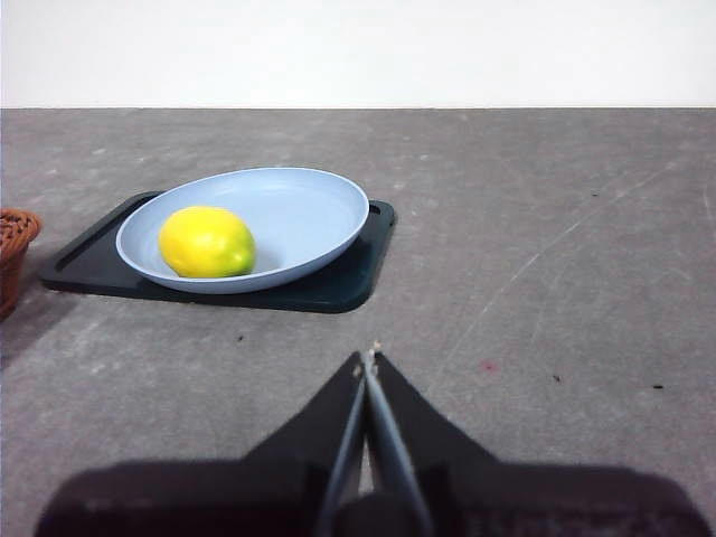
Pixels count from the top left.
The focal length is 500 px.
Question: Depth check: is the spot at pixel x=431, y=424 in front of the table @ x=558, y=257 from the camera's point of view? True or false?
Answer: True.

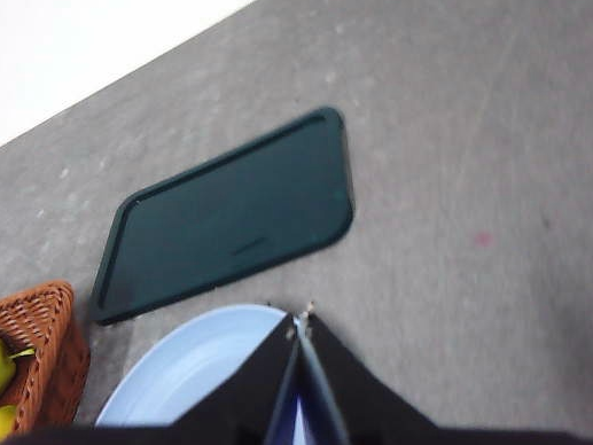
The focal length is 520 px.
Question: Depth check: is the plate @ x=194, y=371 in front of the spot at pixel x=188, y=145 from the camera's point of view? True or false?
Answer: True.

